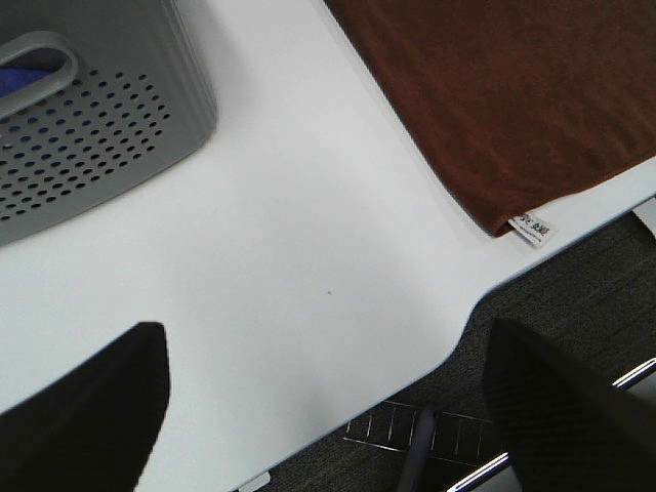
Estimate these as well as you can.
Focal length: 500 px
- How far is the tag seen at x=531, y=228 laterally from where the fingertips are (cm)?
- That's 14.5 cm right.
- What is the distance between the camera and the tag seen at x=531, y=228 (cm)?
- It's about 35.0 cm away.
